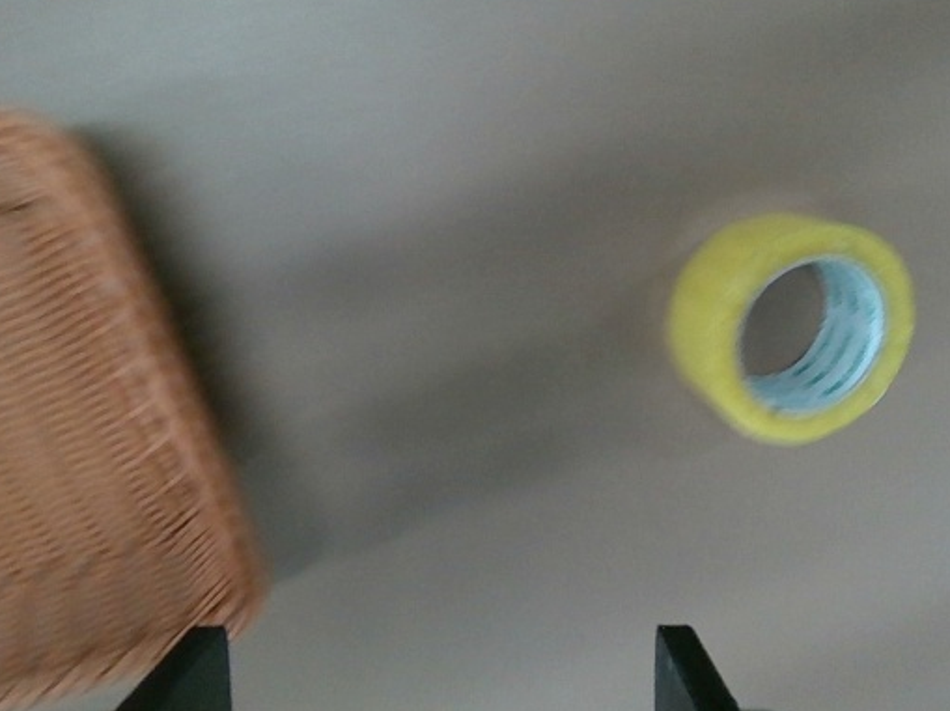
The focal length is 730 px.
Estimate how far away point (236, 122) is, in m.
0.31
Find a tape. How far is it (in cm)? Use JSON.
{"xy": [796, 405], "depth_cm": 35.8}
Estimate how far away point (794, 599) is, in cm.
44.3
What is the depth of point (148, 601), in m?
0.36
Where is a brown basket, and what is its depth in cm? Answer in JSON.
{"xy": [66, 527], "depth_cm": 36.1}
